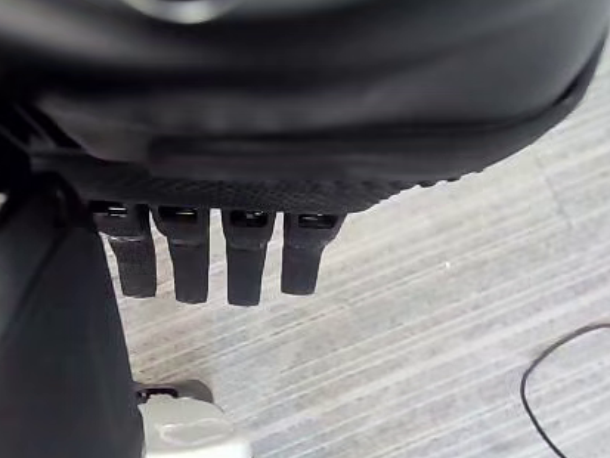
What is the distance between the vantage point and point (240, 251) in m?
0.146

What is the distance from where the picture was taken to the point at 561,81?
70 millimetres

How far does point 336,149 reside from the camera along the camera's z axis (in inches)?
2.77

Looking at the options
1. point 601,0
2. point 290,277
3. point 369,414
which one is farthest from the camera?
point 369,414

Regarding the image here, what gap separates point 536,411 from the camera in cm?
64.6

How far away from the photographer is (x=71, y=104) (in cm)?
5.4

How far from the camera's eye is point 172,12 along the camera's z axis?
0.158 feet

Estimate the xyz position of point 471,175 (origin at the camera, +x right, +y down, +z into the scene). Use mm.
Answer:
(234, -74, 685)

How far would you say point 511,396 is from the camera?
0.645m

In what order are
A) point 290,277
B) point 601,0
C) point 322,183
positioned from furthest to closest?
point 290,277
point 322,183
point 601,0

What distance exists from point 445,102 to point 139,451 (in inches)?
3.24

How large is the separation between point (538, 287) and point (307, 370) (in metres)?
0.342

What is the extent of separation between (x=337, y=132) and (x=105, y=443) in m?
0.064

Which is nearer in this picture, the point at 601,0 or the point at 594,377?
the point at 601,0

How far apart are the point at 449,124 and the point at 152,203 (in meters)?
0.058

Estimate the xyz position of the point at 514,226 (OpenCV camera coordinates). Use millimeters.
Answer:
(292, 0, 679)

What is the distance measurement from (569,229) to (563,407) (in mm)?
246

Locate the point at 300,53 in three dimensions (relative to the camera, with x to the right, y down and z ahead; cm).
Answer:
(-0.1, -2.0, 5.4)

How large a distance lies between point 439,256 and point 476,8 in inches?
24.97

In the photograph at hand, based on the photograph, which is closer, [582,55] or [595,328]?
[582,55]

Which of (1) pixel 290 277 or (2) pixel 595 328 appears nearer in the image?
(1) pixel 290 277

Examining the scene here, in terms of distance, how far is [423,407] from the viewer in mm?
631

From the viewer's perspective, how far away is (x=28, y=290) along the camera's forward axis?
0.182 feet
